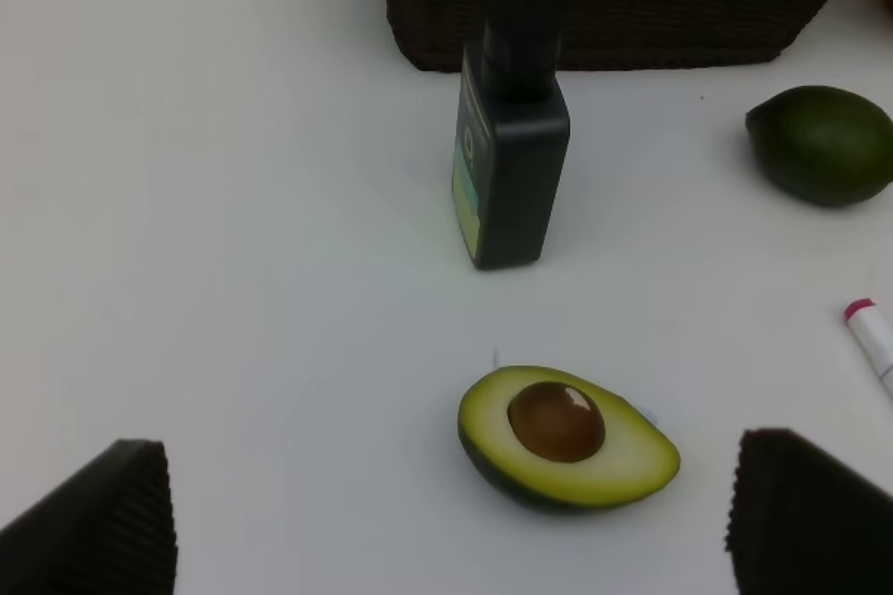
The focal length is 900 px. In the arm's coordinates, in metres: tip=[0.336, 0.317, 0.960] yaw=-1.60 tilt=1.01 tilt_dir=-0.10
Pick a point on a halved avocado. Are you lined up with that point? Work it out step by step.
Halved avocado: at (567, 435)
Where the gripper would land if lowered vertically: below the picture
Offset right in the picture ≈ 0.077 m
Offset up in the picture ≈ 0.094 m
Picture right, in the arm's axes = (cos(yaw), sin(yaw)) = (cos(-1.60), sin(-1.60)) = (-0.029, -1.000)
Picture up, in the arm's axes = (-sin(yaw), cos(yaw)) = (1.000, -0.029)
Move = offset right · picture right + offset up · picture up = 0.077 · (-0.029, -1.000) + 0.094 · (1.000, -0.029) = (0.092, -0.080) m
Target = tip + move = (0.336, 0.317) + (0.092, -0.080) = (0.428, 0.237) m
Distance to move = √(0.092² + (-0.080)²) = 0.122 m
Lined up (within 0.02 m)? 0.122 ≥ 0.02, so no
